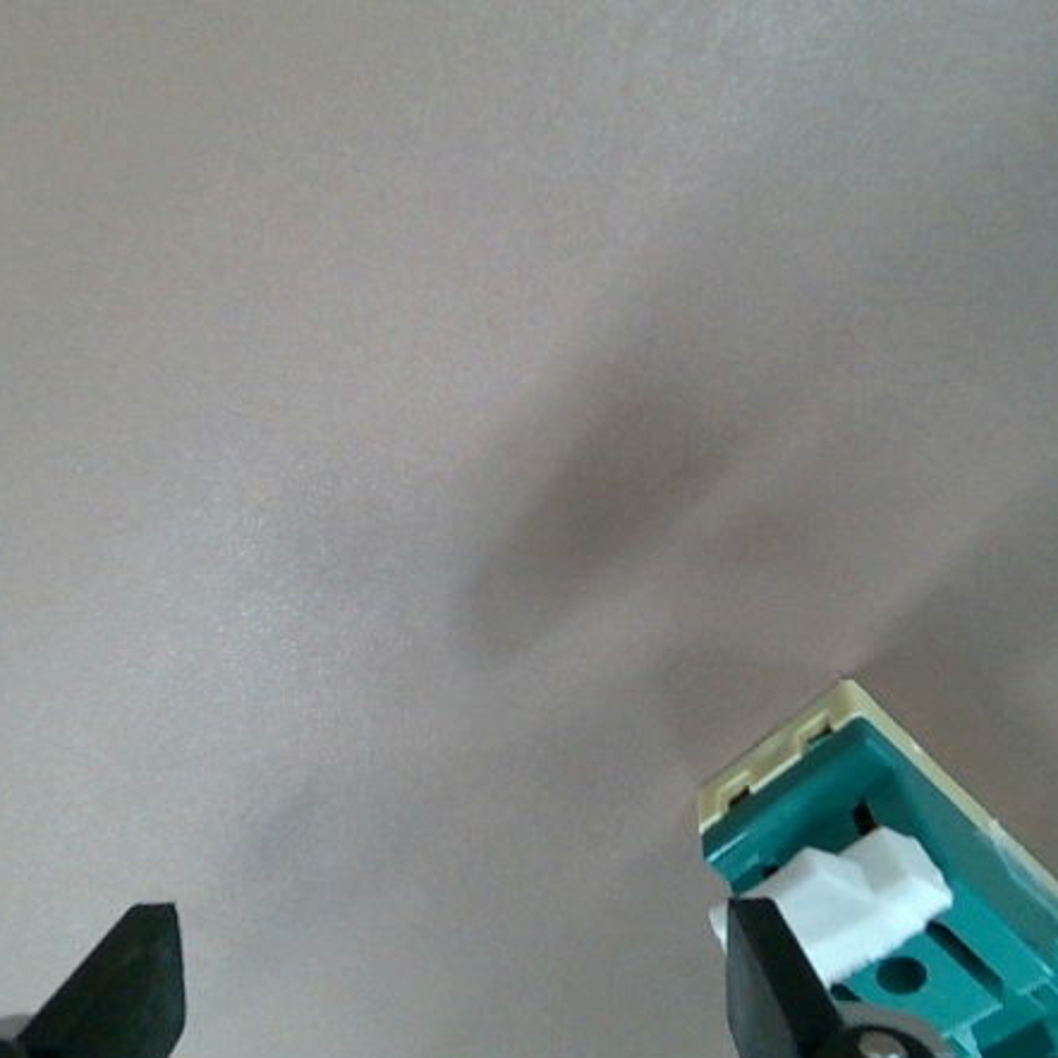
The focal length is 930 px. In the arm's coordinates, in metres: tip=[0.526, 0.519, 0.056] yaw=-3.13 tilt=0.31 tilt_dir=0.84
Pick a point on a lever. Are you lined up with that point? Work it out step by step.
Lever: at (850, 898)
Where the gripper would land: (518, 755)
Gap right in the image: about 0.067 m
Gap up in the image: about 0.008 m, after correcting for the viewing angle (in raw pixels, the point is below the landing spot)
Image right, in the arm's axes = (cos(yaw), sin(yaw)) = (cos(-3.13), sin(-3.13)) = (-1.000, -0.012)
Image up, in the arm's axes = (-sin(yaw), cos(yaw)) = (0.012, -1.000)
Move = gap right * image right + gap up * image up = 0.067 * (-1.000, -0.012) + 0.008 * (0.012, -1.000) = (-0.067, -0.009) m
Target = tip + move = (0.526, 0.519) + (-0.067, -0.009) = (0.459, 0.510) m
Length of the move = sqrt((-0.067)^2 + (-0.009)^2) = 0.068 m
Lined up (within 0.02 m)? 0.068 >= 0.02, so no
